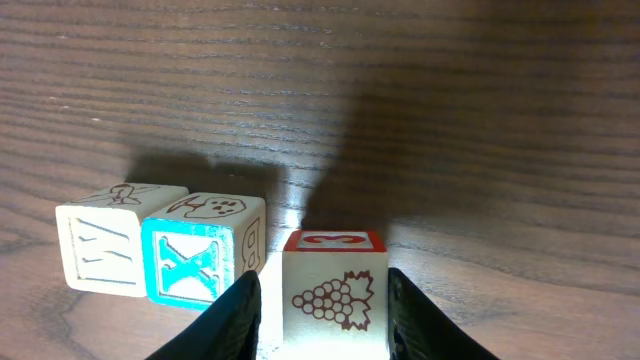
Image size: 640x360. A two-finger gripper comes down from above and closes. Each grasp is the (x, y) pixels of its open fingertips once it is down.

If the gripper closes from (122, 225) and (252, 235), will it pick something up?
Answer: No

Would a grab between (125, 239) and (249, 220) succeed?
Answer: No

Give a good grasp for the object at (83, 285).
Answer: [[134, 303], [232, 141]]

